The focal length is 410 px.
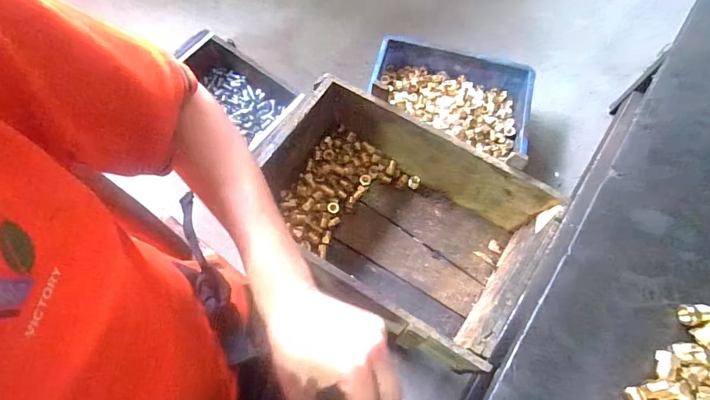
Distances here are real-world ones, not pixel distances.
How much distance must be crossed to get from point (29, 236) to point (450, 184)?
51.1 centimetres

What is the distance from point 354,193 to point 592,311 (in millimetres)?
354

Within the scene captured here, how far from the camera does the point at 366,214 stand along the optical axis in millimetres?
627

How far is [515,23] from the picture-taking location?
4.774ft

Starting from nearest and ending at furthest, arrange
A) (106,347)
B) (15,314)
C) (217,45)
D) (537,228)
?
1. (15,314)
2. (106,347)
3. (537,228)
4. (217,45)

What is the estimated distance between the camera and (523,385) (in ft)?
1.169

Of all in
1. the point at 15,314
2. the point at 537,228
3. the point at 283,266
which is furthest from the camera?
the point at 537,228

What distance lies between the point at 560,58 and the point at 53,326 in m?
1.494

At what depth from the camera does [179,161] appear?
0.324 meters

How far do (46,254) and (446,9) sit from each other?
1.469 m

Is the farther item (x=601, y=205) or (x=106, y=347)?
(x=601, y=205)

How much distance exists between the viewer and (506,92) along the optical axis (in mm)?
1138

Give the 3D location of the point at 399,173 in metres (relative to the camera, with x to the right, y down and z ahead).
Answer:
(0.069, -0.041, 0.638)

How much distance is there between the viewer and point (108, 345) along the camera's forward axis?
23.4 centimetres

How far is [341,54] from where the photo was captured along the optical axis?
123.8cm

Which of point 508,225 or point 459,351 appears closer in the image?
point 459,351

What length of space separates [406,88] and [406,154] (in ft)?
1.751

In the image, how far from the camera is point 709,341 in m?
0.357

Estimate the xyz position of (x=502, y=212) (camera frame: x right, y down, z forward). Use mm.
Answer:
(212, 17, 585)

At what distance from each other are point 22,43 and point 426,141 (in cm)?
44.3

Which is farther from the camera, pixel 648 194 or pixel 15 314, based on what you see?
pixel 648 194

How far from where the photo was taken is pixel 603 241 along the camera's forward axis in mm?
408

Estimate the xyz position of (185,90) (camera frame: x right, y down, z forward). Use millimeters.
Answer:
(-132, -85, 316)
